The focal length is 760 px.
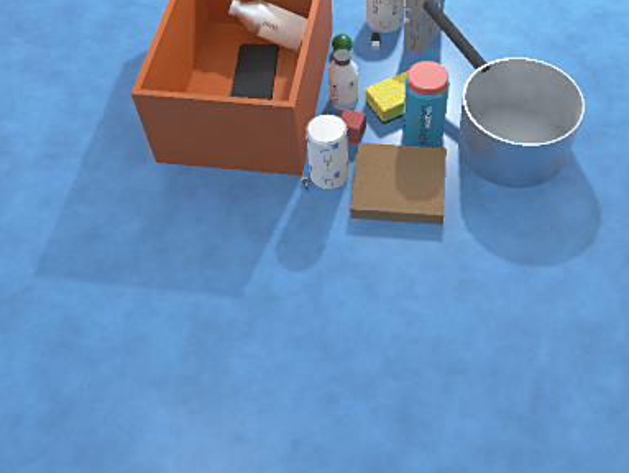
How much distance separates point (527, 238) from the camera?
1210 mm

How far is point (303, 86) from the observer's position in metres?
1.229

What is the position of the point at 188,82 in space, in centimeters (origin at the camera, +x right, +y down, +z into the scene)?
(-23.7, -29.1, 143.9)

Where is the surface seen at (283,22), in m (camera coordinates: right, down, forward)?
(-0.058, -0.403, 1.415)

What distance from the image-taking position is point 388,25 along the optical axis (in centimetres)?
147.9

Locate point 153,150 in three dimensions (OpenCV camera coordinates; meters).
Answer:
(-0.275, -0.149, 1.316)

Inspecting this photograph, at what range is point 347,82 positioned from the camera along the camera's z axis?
1334 millimetres

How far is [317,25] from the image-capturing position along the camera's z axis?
132.0 centimetres

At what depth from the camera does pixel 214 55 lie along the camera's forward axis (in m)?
1.487

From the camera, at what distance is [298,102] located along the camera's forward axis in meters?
1.199

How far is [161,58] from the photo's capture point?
1.290 meters

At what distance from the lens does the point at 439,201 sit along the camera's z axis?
123.0cm
